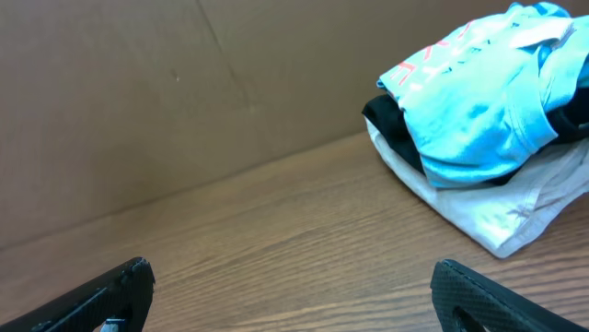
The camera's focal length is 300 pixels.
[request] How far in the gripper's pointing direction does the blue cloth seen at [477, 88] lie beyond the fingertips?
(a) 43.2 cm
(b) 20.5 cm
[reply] (b)
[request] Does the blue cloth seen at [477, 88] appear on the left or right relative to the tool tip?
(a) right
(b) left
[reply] (a)
